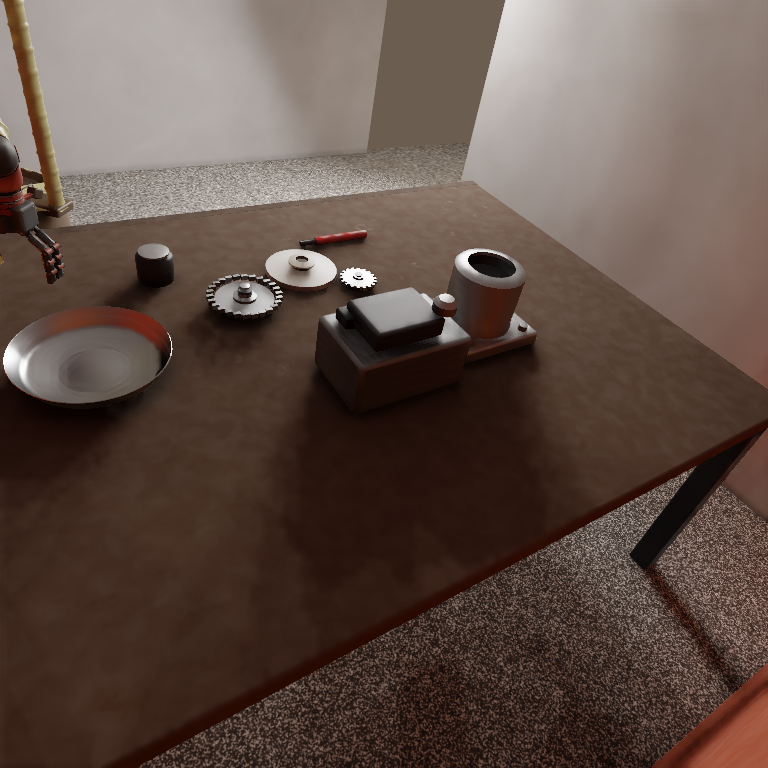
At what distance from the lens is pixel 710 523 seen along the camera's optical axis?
2.294 metres

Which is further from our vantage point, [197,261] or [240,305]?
[197,261]

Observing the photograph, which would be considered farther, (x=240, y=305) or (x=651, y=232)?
(x=651, y=232)

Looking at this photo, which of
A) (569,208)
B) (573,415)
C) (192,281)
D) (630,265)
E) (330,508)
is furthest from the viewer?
(569,208)

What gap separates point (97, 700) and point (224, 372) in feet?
2.308

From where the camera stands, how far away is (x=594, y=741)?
163.5 cm

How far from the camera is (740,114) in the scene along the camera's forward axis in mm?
2055

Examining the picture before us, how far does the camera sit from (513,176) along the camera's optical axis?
299.7 centimetres

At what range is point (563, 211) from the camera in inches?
109.88

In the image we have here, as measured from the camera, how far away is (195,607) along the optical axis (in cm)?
94.3

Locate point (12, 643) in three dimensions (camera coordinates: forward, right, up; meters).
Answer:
(0.862, -0.534, -0.373)

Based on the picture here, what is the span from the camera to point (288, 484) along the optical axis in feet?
3.771

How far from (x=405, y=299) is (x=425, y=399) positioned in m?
0.235

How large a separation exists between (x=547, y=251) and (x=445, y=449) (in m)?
1.066

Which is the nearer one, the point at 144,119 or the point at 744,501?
the point at 744,501

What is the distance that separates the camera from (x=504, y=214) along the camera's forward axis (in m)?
2.229

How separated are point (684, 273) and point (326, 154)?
9.397ft

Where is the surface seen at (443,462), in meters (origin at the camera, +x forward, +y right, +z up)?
(1.254, 0.124, -0.164)

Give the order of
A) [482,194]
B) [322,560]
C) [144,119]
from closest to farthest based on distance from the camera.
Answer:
[322,560], [482,194], [144,119]

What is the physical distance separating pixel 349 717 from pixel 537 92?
8.611 ft

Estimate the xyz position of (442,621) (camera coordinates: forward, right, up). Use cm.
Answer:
(182.6, 17.8, -72.3)

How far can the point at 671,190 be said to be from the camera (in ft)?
7.640

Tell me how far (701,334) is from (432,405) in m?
1.535
